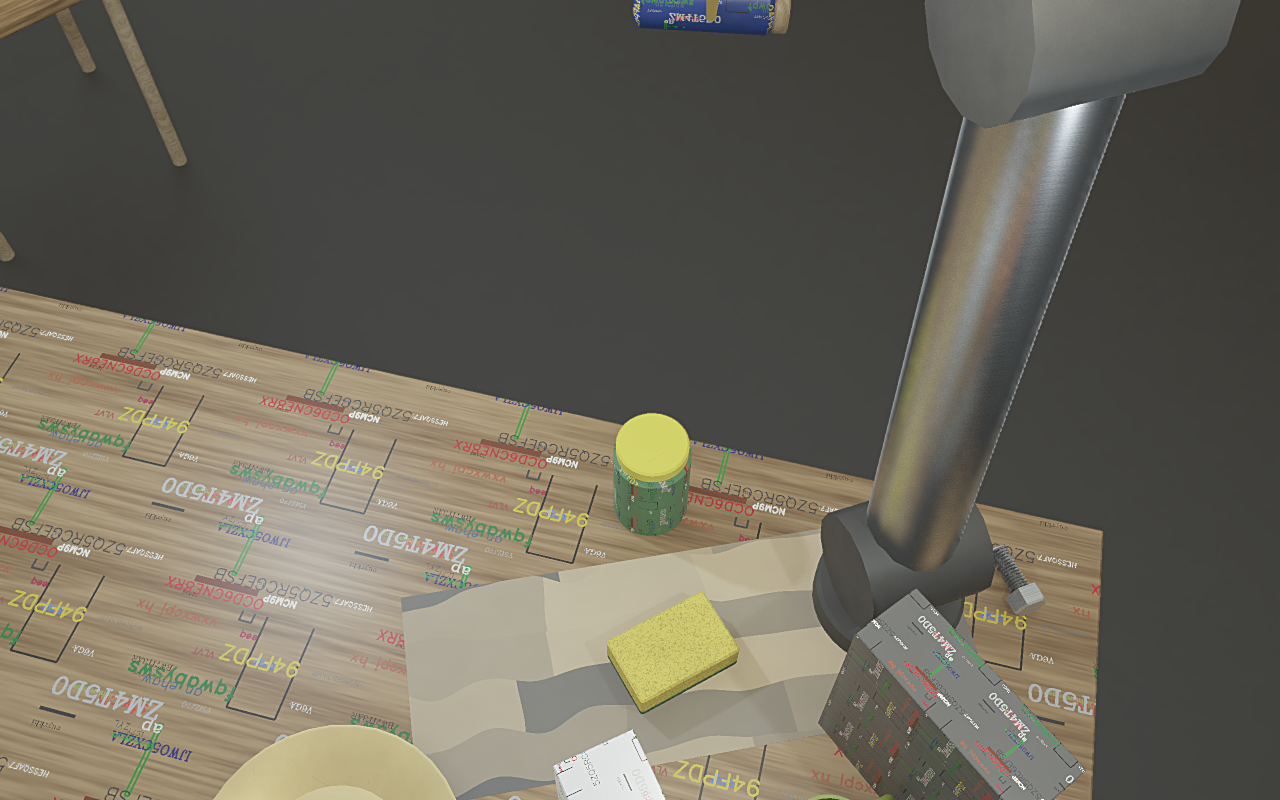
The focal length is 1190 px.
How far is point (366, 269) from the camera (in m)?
2.296
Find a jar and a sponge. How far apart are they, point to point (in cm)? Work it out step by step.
Jar: pixel (651, 474), depth ≈ 109.0 cm
Sponge: pixel (672, 652), depth ≈ 108.7 cm
Offset across the image ≈ 16.4 cm
Depth offset = 109.0 - 108.7 = 0.3 cm
Distance = √(offset across the image² + depth offset²) = √(16.4² + 0.3²) = 16.4 cm
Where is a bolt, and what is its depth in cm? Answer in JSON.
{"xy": [1017, 584], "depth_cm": 114.0}
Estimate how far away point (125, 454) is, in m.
1.235
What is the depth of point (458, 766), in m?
1.061
